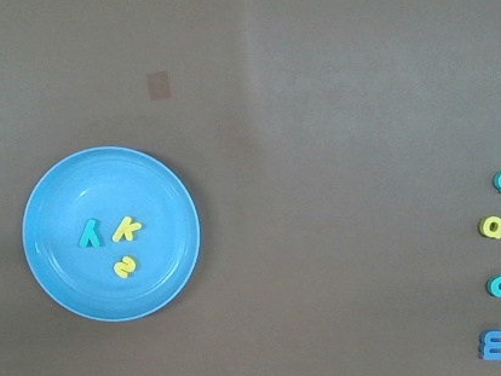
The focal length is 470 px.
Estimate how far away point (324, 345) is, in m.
0.564
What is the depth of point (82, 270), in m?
0.545
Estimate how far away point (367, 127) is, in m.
0.532
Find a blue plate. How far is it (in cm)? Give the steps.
Pixel: (110, 281)
Edge pixels: (23, 234), (199, 234)
Size in pixels = 199 - 23 = 176 px
True size ~ 19.5 cm
Depth = focal length * true size / size in pixels = 470 * 19.5 / 176 = 52.1 cm
